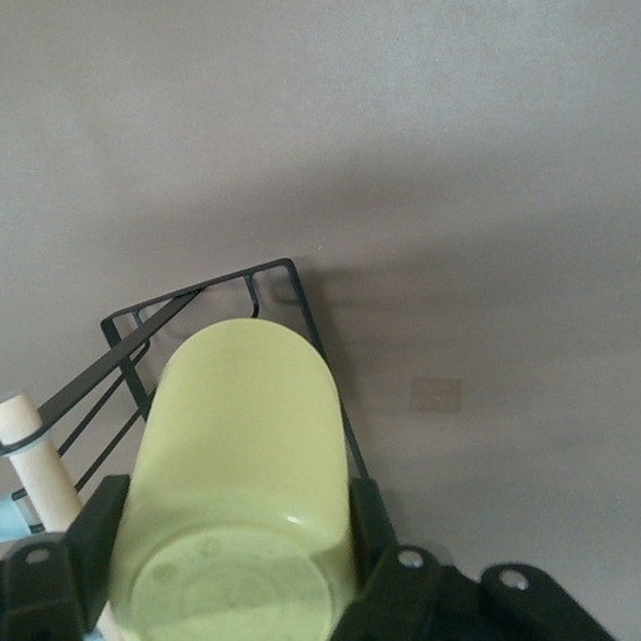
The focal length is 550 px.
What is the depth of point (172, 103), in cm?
30.5
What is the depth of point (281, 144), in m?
0.30
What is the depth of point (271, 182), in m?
0.31
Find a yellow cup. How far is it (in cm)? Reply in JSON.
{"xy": [234, 548], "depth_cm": 11.9}
